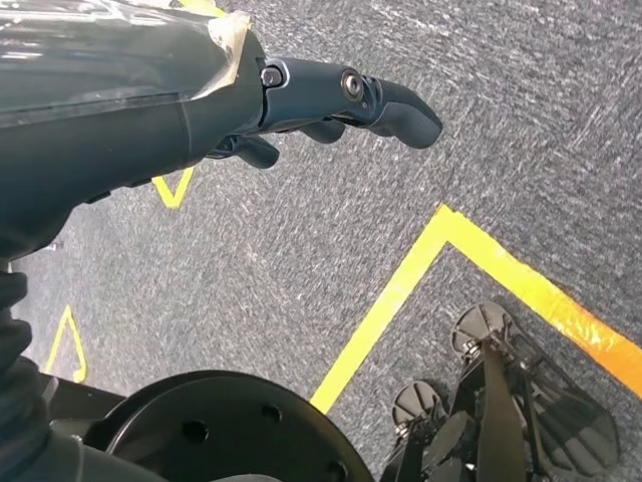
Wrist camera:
1. Checking: how far is the spot at pixel 404,66 from my camera right now? Reply in plain English.
The depth is 30.7 cm.
2. How far off is the spot at pixel 429,246 from whoever took this picture? Reply in plain English.
I'd estimate 28.4 cm.
3. From where this photo was taken, how far away is the spot at pixel 303,282? Reply in plain English.
Its depth is about 35.6 cm.
4. How much distance separates the camera from the floor at pixel 606,150? Reply in plain English.
22.1 cm from the camera.
